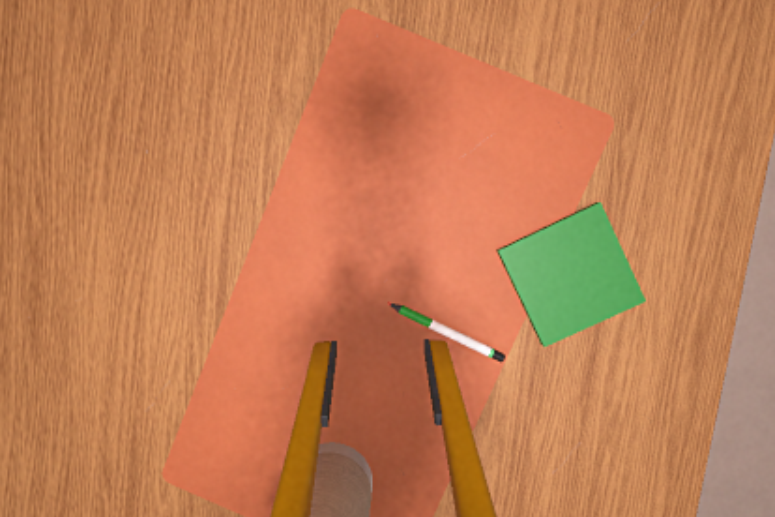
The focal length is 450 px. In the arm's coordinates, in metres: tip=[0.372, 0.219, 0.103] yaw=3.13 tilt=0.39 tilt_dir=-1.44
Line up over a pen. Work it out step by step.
Pen: pixel (448, 332)
Where the gripper would land: (391, 281)
Offset right in the image ≈ 0.041 m
Offset up in the image ≈ -0.039 m
Image right, in the arm's axes = (cos(yaw), sin(yaw)) = (cos(3.13), sin(3.13)) = (-1.000, 0.012)
Image up, in the arm's axes = (-sin(yaw), cos(yaw)) = (-0.012, -1.000)
Move = offset right · image right + offset up · image up = 0.041 · (-1.000, 0.012) + (-0.039) · (-0.012, -1.000) = (-0.041, 0.039) m
New position = tip + move = (0.372, 0.219) + (-0.041, 0.039) = (0.331, 0.258) m
Length of the move = √((-0.041)² + 0.039²) = 0.057 m
Lined up to begin with (within 0.02 m)? 0.057 ≥ 0.02, so no
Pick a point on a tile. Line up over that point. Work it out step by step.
Tile: pixel (571, 274)
Where the gripper would land: (391, 281)
Offset right in the image ≈ 0.130 m
Offset up in the image ≈ 0.006 m
Image right, in the arm's axes = (cos(yaw), sin(yaw)) = (cos(3.13), sin(3.13)) = (-1.000, 0.012)
Image up, in the arm's axes = (-sin(yaw), cos(yaw)) = (-0.012, -1.000)
Move = offset right · image right + offset up · image up = 0.130 · (-1.000, 0.012) + 0.006 · (-0.012, -1.000) = (-0.130, -0.004) m
New position = tip + move = (0.372, 0.219) + (-0.130, -0.004) = (0.242, 0.215) m
Length of the move = √((-0.130)² + (-0.004)²) = 0.130 m
Lined up to begin with (within 0.02 m)? 0.130 ≥ 0.02, so no
